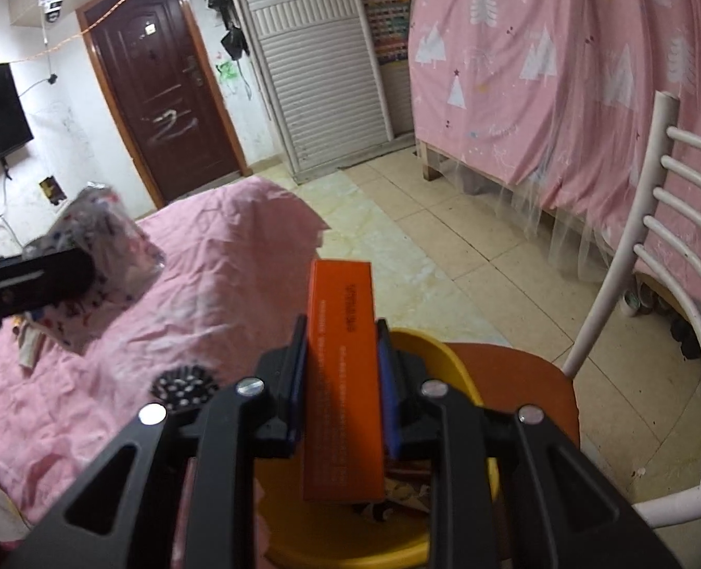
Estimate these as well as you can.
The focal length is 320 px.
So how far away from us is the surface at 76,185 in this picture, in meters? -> 1.51
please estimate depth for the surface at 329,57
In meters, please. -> 1.62
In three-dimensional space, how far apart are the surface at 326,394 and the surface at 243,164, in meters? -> 2.68
